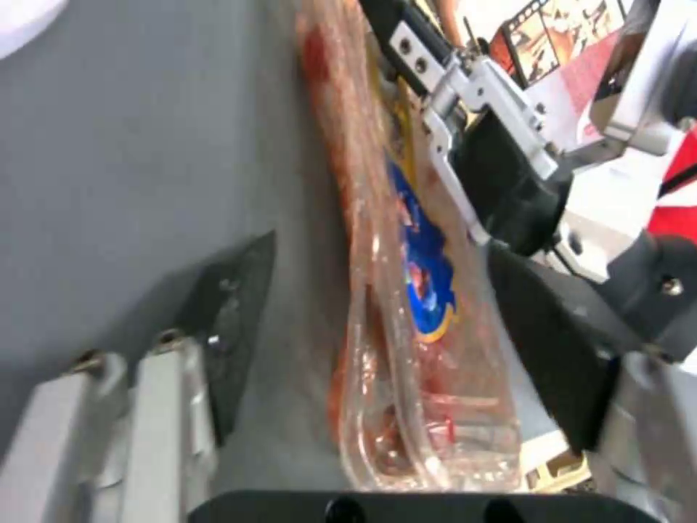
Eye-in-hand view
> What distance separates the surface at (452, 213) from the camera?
17.9 centimetres
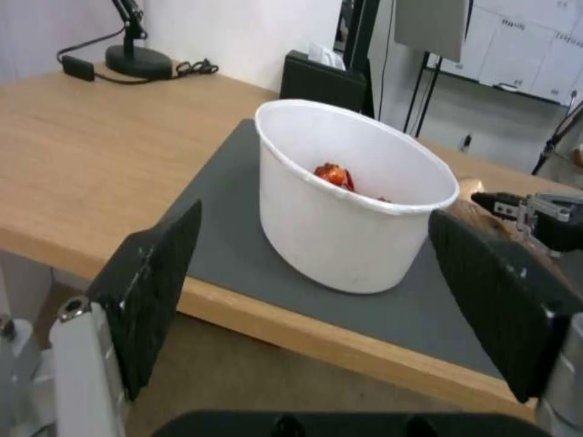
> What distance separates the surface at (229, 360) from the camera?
118.4 centimetres
